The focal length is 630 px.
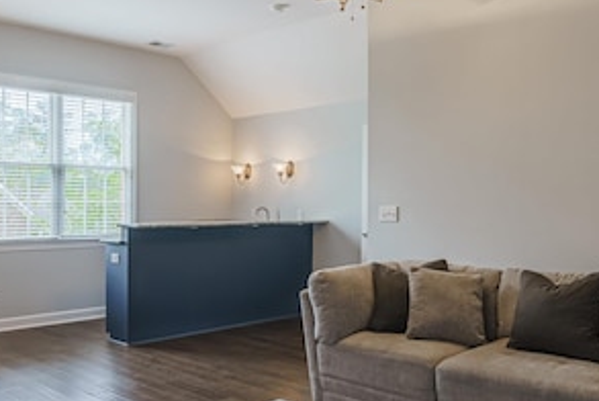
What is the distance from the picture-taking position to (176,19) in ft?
20.7

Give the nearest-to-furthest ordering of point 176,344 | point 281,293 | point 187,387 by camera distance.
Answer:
point 187,387, point 176,344, point 281,293

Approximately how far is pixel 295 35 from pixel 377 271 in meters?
3.43

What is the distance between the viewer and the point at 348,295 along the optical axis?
3.87 m

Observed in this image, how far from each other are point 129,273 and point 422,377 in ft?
10.3

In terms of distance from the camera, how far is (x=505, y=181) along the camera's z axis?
4.53 m

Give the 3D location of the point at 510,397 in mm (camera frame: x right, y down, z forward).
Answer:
(1014, 956, 3070)

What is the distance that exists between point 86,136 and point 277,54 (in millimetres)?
2299

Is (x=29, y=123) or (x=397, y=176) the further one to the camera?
(x=29, y=123)

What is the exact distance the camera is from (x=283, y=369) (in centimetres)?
490

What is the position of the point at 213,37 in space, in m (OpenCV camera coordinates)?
(-0.96, -1.80, 7.07)

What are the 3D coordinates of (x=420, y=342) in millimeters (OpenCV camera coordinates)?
(687, 817, 3633)

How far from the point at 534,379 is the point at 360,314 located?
1.15m

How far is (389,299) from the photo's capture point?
393cm

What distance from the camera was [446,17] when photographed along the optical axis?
4824 mm

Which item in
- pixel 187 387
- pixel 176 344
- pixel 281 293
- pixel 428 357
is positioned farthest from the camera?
pixel 281 293

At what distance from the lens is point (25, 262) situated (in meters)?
6.44

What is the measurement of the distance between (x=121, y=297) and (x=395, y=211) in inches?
102

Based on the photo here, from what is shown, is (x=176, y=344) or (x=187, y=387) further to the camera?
(x=176, y=344)

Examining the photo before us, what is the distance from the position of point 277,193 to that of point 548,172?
4.12 metres

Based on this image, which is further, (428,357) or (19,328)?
(19,328)

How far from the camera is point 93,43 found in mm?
7041

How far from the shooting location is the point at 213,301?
20.9 feet
